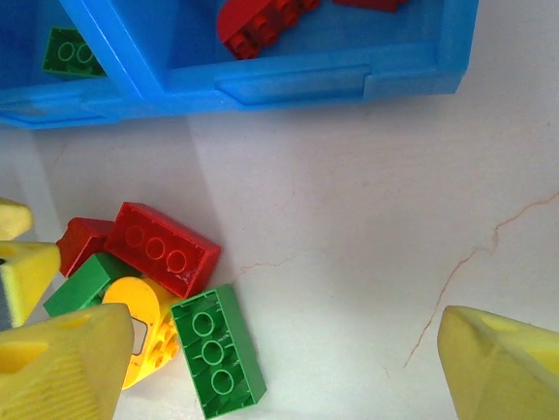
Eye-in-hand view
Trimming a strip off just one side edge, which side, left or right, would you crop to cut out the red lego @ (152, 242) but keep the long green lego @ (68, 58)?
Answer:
right
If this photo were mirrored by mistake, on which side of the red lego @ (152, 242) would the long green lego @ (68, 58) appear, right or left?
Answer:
right
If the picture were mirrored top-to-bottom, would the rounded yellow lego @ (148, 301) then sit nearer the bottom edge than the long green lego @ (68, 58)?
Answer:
no
